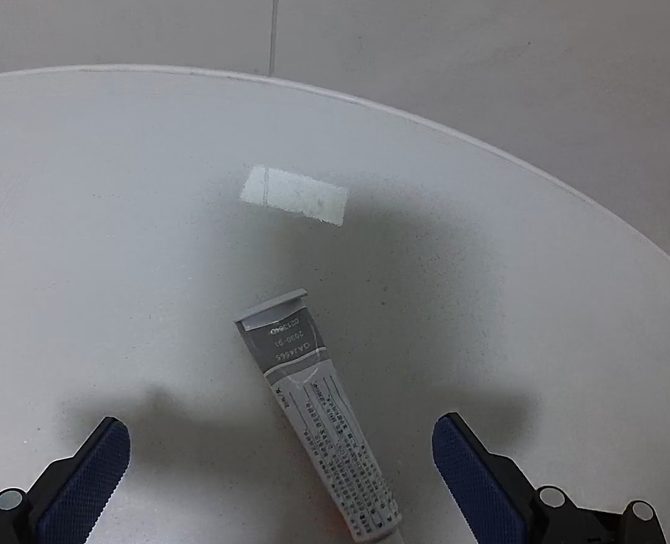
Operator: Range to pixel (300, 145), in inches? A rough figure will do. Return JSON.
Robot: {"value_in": 6}
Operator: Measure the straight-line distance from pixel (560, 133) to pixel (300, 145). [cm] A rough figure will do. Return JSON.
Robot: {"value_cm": 17}
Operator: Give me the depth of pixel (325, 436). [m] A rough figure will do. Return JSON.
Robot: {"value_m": 0.10}
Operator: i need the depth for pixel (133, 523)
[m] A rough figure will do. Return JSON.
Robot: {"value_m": 0.08}
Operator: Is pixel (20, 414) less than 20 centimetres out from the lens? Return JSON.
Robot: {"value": true}
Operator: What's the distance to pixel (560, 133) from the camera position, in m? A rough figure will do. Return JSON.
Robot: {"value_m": 0.20}
